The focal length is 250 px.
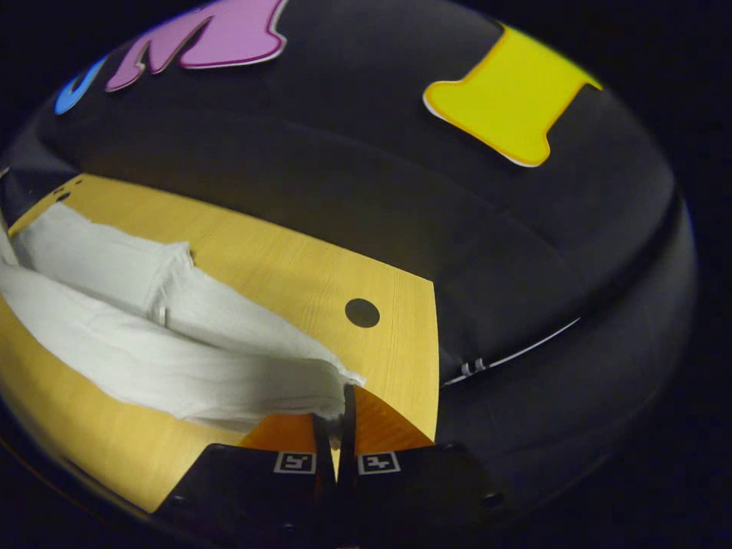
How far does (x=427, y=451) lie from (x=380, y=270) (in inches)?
15.66

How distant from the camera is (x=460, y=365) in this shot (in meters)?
0.575

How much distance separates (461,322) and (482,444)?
33.3cm

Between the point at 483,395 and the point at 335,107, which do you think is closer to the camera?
the point at 335,107

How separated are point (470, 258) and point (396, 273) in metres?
0.144

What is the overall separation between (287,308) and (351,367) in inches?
4.90

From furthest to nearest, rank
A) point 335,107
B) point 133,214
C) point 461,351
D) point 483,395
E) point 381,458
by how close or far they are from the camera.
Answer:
1. point 461,351
2. point 483,395
3. point 133,214
4. point 335,107
5. point 381,458

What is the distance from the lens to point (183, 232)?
327 mm

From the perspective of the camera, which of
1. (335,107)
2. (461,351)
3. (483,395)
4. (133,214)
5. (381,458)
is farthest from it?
(461,351)

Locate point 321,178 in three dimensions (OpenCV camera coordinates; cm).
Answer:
(-5.8, -15.3, 31.4)

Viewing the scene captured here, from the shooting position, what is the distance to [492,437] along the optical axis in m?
0.360

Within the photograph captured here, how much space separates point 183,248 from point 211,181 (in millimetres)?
157

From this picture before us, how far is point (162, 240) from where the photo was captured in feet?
0.972

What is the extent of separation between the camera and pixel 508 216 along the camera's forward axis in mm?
307

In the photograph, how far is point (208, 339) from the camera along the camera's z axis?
0.232 metres

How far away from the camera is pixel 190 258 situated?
0.915 feet

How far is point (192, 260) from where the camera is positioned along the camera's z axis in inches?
11.96

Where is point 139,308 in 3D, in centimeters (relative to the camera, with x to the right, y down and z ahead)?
(-26.8, 4.5, 19.7)

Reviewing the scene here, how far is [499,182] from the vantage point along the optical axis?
0.265m

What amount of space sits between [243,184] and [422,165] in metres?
0.274

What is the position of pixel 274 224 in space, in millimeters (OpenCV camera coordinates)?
(-166, -106, 422)

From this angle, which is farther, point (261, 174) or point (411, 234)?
point (411, 234)
